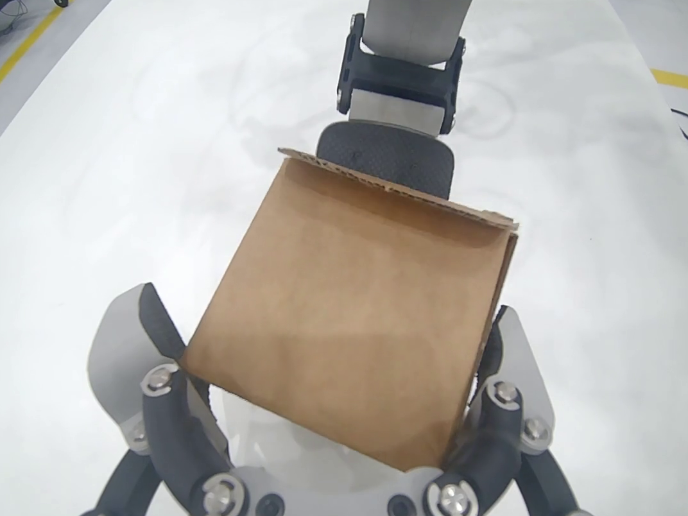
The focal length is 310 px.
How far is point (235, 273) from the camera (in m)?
0.101
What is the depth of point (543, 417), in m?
0.081
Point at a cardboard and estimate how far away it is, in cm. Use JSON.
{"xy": [348, 315], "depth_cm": 9.5}
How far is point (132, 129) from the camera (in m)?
0.239
